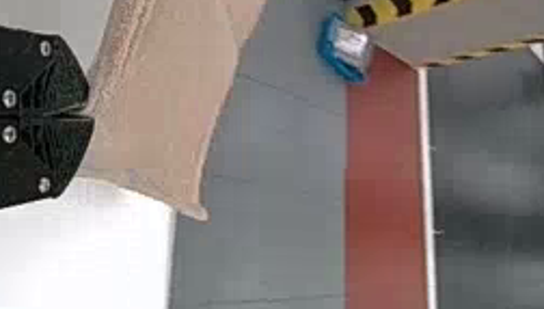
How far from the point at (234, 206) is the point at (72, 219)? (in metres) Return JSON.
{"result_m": 1.26}
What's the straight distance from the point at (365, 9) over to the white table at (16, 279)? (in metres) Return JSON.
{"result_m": 2.23}
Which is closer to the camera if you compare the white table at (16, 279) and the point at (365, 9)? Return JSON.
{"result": "white table at (16, 279)"}
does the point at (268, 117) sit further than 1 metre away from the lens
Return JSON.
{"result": true}
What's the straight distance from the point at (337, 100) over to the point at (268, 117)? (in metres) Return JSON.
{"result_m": 0.53}
